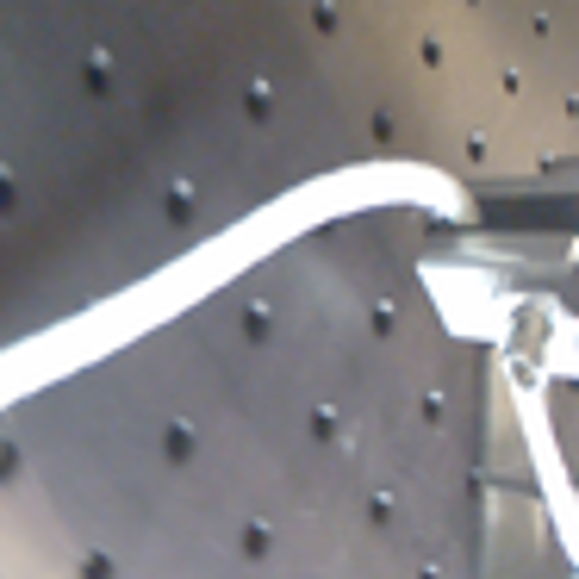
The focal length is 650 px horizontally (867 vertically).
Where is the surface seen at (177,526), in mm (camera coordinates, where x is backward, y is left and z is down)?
(-125, 22, 35)

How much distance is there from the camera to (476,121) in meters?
0.174

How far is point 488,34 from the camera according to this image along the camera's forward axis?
178 millimetres

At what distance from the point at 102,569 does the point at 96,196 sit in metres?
0.052

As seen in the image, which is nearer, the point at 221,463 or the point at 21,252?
the point at 21,252

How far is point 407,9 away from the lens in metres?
0.160

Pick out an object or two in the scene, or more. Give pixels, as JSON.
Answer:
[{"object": "cable", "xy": [189, 301]}]

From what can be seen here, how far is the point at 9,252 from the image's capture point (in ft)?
0.352

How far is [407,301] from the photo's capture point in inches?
6.25

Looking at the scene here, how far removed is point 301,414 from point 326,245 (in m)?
0.028

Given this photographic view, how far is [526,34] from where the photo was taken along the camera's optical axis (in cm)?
18.8

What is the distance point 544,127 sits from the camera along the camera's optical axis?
7.60 inches

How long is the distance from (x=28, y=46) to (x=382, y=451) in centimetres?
10.4

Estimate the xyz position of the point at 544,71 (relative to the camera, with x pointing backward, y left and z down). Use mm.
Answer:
(-194, -82, -52)

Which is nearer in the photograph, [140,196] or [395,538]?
[140,196]

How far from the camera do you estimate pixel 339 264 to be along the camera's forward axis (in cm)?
14.7

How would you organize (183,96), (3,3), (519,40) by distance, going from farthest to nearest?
(519,40), (183,96), (3,3)

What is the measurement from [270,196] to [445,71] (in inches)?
2.43
